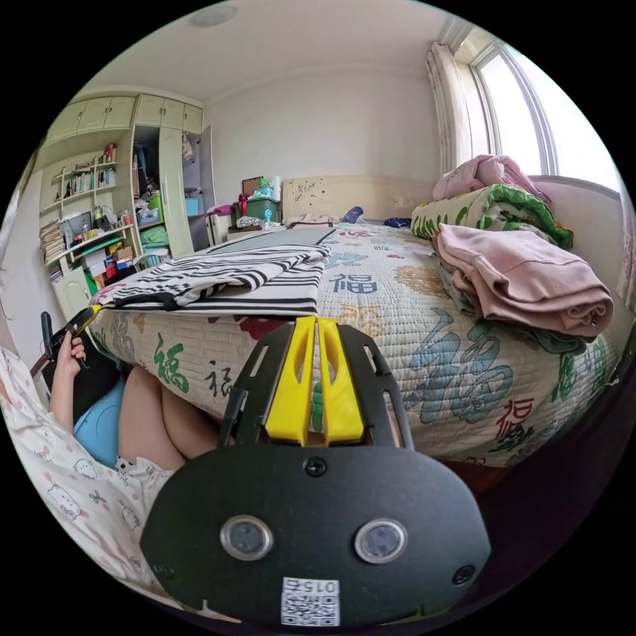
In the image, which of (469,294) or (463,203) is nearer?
(469,294)

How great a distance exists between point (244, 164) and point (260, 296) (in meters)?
4.122

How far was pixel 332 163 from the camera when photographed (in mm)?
2687

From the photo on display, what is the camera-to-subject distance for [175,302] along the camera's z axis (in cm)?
37.3

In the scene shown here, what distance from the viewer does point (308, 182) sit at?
2906 millimetres

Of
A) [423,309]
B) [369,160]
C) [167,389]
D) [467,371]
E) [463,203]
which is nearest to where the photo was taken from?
[467,371]

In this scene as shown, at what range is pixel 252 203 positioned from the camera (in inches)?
110.30

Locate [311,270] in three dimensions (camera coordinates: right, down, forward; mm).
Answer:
(-20, -139, 543)

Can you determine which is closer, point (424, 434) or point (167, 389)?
point (424, 434)

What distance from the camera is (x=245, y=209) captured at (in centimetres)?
286.0

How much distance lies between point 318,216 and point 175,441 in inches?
126.18

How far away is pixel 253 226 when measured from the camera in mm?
2753

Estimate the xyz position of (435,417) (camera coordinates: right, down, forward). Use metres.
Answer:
(0.220, 0.182, 0.279)

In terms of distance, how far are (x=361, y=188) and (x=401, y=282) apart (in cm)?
315.1

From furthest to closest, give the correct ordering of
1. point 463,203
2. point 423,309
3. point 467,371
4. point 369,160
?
point 369,160 → point 463,203 → point 423,309 → point 467,371

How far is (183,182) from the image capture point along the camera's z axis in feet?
8.924

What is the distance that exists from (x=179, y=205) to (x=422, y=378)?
14.489ft

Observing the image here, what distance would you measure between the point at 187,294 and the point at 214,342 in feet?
0.436

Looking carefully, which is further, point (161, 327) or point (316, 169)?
point (316, 169)

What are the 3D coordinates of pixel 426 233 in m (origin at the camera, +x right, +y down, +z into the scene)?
(0.882, -0.696, 1.306)

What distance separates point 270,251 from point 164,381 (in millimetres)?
593

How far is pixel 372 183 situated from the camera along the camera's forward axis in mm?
2695

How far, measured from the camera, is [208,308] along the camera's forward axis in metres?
0.353
